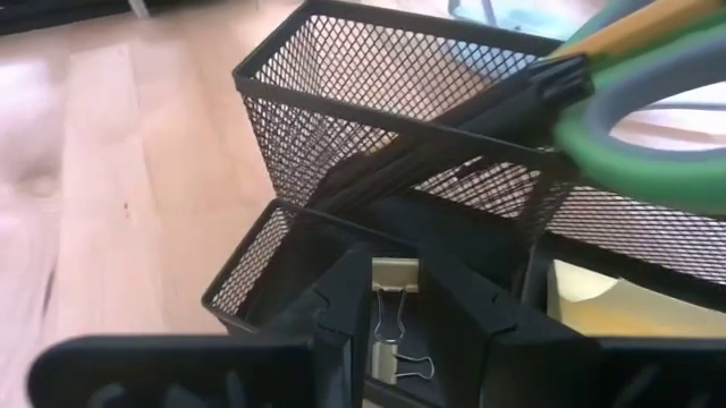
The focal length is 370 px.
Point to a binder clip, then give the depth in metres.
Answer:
(394, 330), 0.159 metres

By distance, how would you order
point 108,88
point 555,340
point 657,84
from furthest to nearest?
point 108,88 → point 657,84 → point 555,340

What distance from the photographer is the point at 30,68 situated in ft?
0.981

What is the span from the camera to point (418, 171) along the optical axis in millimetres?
114

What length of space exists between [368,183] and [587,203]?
0.096 m

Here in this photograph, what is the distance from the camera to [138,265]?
0.185 meters

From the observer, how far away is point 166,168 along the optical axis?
0.741 feet

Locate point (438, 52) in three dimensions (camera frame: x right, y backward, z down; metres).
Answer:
(0.028, -0.133, -0.054)

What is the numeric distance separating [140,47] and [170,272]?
23.6 centimetres

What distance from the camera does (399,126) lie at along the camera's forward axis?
102 mm

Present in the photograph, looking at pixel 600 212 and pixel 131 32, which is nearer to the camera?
pixel 600 212

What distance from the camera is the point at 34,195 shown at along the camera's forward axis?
21.5cm

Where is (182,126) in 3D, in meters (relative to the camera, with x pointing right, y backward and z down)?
(-0.122, -0.250, -0.052)

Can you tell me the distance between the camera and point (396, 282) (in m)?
0.108

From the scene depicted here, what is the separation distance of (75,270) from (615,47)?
0.772 ft

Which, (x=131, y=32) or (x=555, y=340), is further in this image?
(x=131, y=32)

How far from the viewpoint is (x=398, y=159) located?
0.114 metres

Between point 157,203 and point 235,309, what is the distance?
91mm
